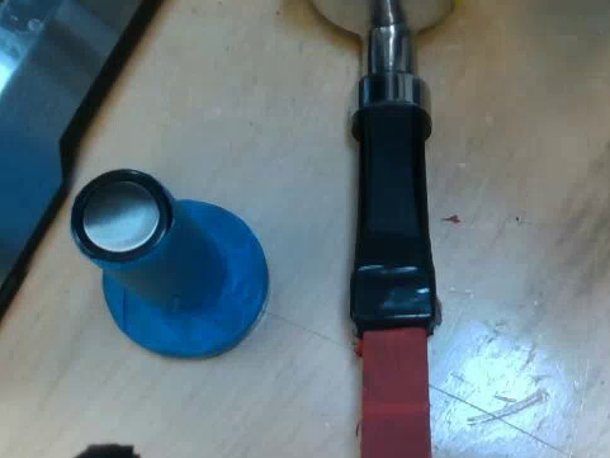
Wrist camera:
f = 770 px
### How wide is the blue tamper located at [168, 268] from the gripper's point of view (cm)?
4.8cm

